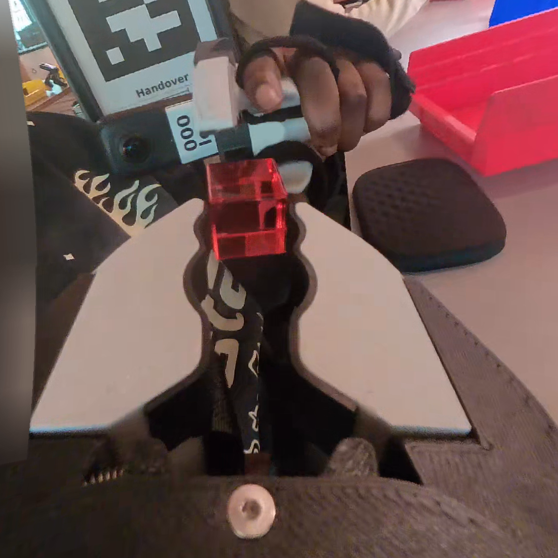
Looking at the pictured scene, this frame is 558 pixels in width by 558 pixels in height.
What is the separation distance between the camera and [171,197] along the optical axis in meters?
0.41

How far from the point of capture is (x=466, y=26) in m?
0.97

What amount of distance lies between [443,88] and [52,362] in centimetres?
64.7

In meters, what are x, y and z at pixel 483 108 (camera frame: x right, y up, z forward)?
(0.293, 0.252, 0.584)

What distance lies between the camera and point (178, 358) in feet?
0.25

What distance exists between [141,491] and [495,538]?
4.3cm

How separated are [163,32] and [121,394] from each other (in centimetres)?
60.0

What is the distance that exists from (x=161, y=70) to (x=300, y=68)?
0.45 metres

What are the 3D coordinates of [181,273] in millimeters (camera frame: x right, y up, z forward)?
(-23, 2, 93)

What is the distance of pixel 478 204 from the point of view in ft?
1.33

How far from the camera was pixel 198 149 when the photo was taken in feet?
0.88

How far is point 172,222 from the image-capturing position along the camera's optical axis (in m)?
0.11

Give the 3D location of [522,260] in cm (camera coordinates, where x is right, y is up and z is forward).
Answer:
(20.8, 2.0, 36.8)

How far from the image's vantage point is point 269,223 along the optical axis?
0.13 metres

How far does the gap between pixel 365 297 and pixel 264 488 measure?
0.05 meters

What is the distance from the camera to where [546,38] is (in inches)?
21.79

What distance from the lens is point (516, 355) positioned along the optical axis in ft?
1.01
